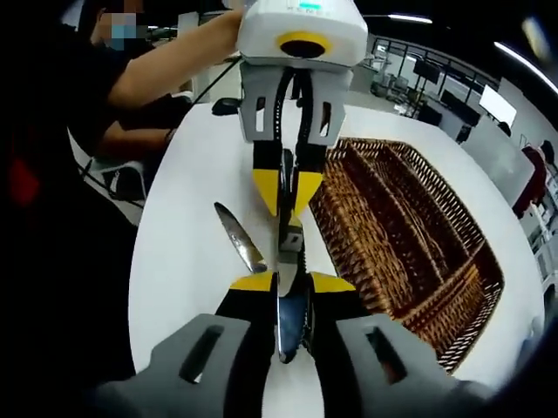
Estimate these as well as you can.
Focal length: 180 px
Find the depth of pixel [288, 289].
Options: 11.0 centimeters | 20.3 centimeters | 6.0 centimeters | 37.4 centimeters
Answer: 11.0 centimeters
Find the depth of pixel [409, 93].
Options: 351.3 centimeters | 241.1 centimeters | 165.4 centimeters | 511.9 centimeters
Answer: 351.3 centimeters
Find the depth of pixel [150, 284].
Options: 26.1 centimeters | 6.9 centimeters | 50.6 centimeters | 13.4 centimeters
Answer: 13.4 centimeters
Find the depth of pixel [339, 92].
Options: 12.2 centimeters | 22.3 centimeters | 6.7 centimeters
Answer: 12.2 centimeters
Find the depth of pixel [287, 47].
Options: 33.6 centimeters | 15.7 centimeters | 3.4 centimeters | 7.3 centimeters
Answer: 7.3 centimeters
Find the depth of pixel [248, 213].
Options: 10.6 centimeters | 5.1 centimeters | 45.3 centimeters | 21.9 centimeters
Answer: 21.9 centimeters
